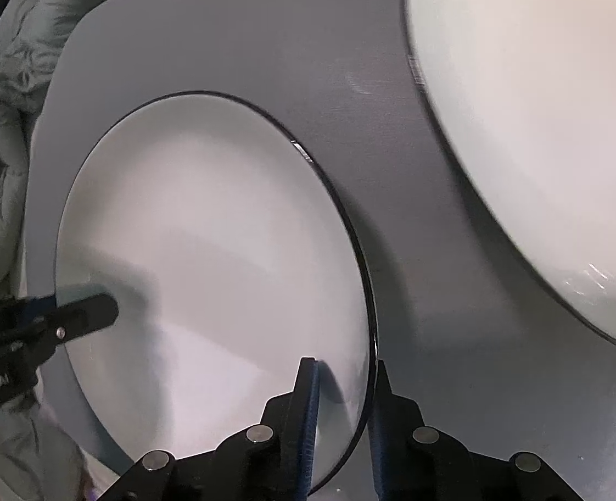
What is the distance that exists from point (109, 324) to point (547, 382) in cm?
20.9

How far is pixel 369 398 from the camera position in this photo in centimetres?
9.4

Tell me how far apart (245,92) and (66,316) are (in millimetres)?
135

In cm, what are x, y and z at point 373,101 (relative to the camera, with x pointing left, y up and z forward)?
(-2.4, 5.8, 12.1)

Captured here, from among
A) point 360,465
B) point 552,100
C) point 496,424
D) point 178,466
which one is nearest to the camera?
point 178,466

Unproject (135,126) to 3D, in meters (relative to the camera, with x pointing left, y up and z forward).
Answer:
(0.071, 0.053, 0.121)

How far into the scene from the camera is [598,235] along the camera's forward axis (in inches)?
3.19

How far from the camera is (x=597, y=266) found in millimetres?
79

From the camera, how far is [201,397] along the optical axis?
14.5cm

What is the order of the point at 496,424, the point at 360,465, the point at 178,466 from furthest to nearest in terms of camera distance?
the point at 360,465, the point at 496,424, the point at 178,466

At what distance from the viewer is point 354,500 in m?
0.134

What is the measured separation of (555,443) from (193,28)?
27.2 centimetres

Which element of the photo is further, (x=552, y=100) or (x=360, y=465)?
(x=360, y=465)

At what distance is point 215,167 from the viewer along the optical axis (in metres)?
0.127

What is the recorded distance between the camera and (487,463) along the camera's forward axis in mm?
58

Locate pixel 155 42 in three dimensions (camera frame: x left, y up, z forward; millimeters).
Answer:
(94, 127, 161)

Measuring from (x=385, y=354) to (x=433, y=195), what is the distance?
63 mm

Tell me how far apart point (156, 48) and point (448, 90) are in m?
0.167

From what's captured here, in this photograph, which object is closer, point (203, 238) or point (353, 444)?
point (353, 444)

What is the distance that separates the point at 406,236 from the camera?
0.120 metres

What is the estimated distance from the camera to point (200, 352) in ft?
0.481

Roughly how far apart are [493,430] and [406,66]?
0.497 feet

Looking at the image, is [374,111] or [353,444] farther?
[374,111]
